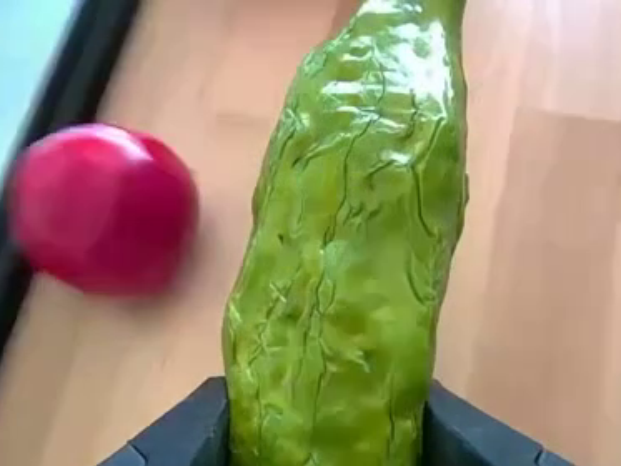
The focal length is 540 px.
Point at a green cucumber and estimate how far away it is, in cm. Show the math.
Position in the image: (352, 273)
Endpoints: (243, 262), (443, 297)
Span in the image = √((443 − 243)² + (297 − 262)²) = 203 px
Actual span ≈ 3.5 cm
Distance from the camera = focal length × actual span ÷ span in the image = 540 × 3.5 ÷ 203 = 9.3 cm
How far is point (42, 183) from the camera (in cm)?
19.4
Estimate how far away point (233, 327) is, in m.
0.094
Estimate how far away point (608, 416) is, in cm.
20.6
